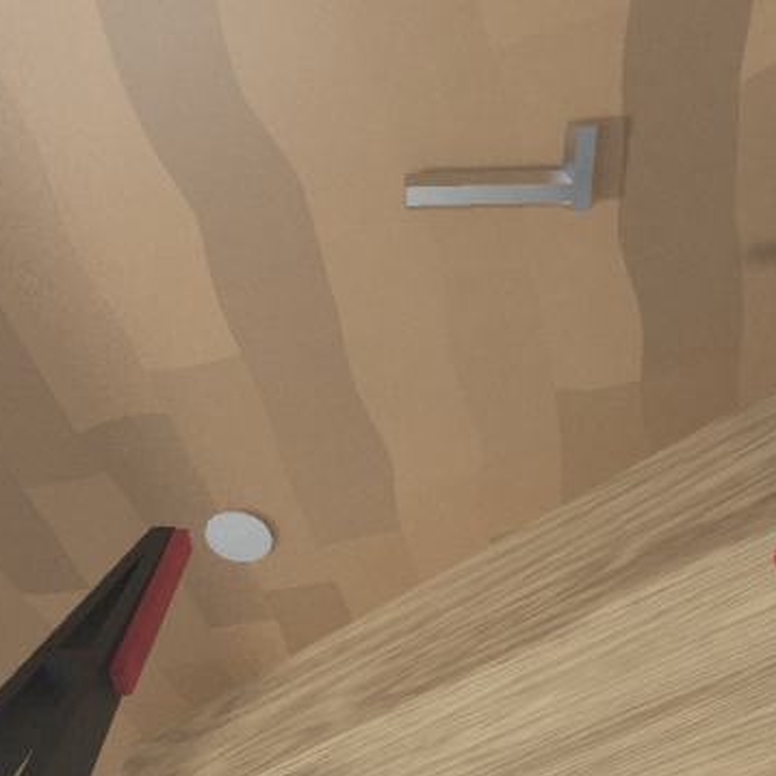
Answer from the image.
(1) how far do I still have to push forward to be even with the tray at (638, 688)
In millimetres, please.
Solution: 94 millimeters
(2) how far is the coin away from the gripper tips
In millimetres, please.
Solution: 144 millimeters
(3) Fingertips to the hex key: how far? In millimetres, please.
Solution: 93 millimeters
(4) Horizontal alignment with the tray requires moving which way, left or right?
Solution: Right
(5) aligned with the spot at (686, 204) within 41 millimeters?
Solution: No
